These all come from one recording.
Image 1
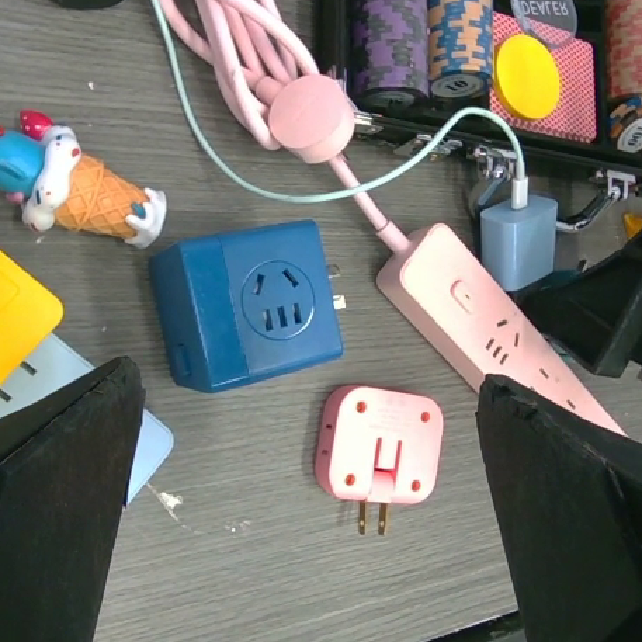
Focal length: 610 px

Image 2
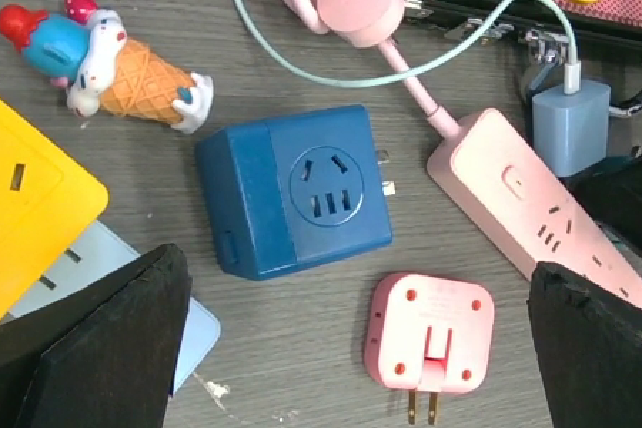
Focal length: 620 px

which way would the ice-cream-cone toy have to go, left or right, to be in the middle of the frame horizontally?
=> right
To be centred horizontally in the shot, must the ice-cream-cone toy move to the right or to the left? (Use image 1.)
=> right
